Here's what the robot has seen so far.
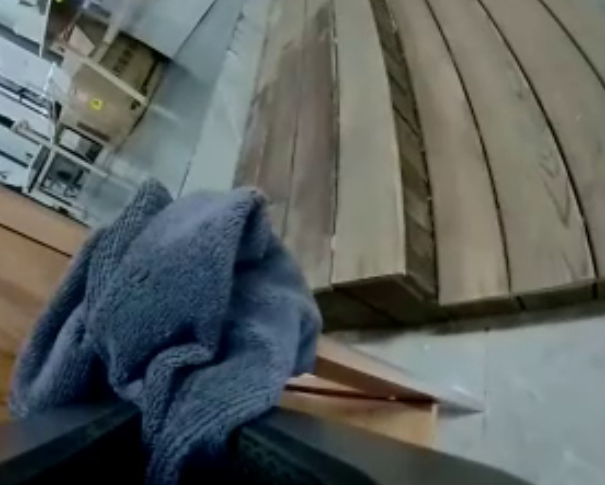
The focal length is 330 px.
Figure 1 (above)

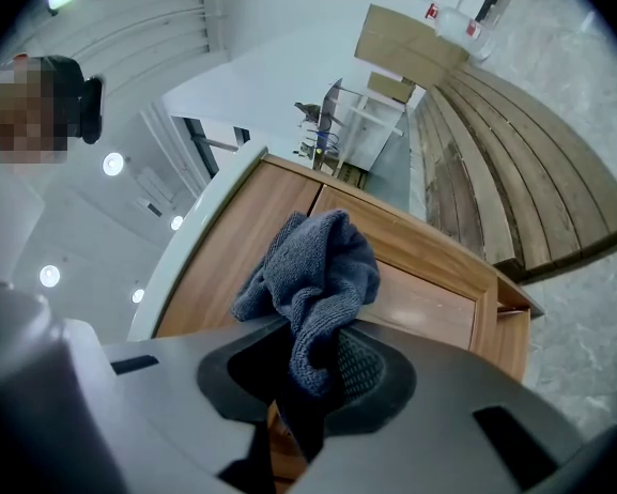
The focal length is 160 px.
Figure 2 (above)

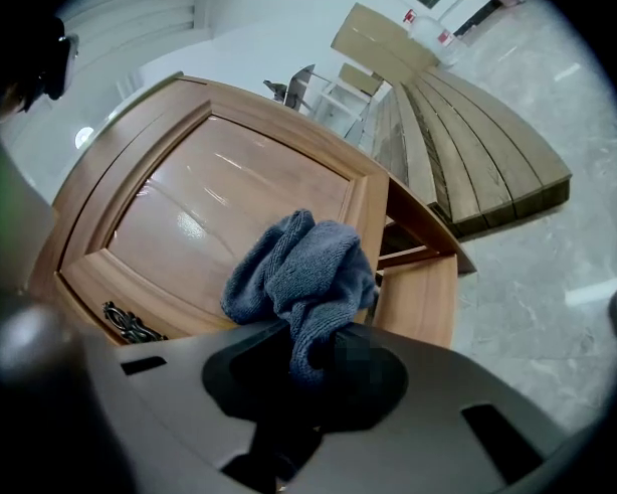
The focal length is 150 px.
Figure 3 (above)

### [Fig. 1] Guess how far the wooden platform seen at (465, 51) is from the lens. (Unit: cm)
Its depth is about 51.1 cm.

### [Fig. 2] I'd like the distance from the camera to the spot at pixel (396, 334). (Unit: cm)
I'd estimate 6.9 cm.

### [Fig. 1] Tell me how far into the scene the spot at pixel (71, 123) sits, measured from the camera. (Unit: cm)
Its depth is about 174.9 cm.

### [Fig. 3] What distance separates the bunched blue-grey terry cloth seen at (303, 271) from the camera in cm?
I'd estimate 8.8 cm.

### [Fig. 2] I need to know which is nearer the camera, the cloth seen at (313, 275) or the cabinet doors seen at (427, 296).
The cloth is nearer.

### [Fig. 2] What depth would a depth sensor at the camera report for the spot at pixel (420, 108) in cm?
It's roughly 97.9 cm from the lens.

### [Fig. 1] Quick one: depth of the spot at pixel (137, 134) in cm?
It's roughly 154.8 cm from the lens.

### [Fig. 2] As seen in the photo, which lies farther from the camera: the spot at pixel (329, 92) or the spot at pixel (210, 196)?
The spot at pixel (329, 92), I'd say.

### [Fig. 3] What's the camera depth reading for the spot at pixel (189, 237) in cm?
About 9.8 cm.

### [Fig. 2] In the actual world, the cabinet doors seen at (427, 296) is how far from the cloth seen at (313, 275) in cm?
The distance is about 13.3 cm.

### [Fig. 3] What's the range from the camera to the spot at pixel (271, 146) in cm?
Maybe 13.8 cm.

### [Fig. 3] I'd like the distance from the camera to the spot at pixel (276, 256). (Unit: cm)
Looks like 9.6 cm.

